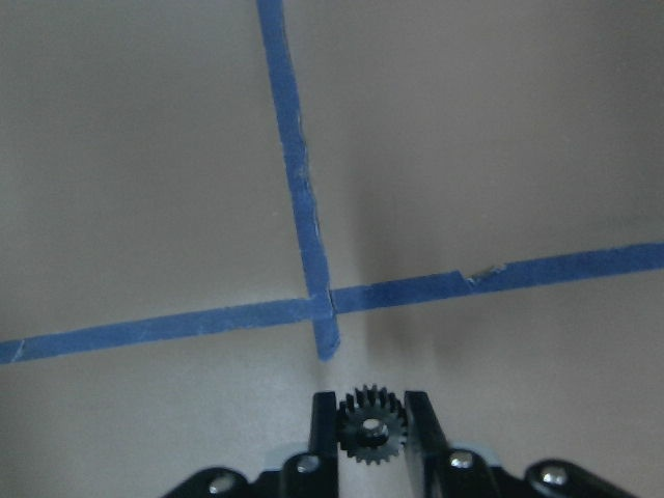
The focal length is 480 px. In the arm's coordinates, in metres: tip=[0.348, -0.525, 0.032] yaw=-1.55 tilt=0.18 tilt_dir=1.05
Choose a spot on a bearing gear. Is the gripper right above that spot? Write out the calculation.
Bearing gear: pixel (371, 431)
Where the gripper would land: (376, 393)
Gap right in the image ~ 0.002 m
Gap up in the image ~ 0.005 m, ignoring height (the point only appears below the landing spot because of the viewpoint)
Image right, in the arm's axes = (cos(yaw), sin(yaw)) = (cos(-1.55), sin(-1.55)) = (0.021, -1.000)
Image up, in the arm's axes = (-sin(yaw), cos(yaw)) = (1.000, 0.021)
Move = gap right * image right + gap up * image up = 0.002 * (0.021, -1.000) + 0.005 * (1.000, 0.021) = (0.005, -0.002) m
Goal = tip + move = (0.348, -0.525) + (0.005, -0.002) = (0.353, -0.527) m
Length of the move = sqrt(0.005**2 + (-0.002)**2) = 0.005 m
Lined up (within 0.02 m)? 0.005 < 0.02, so yes
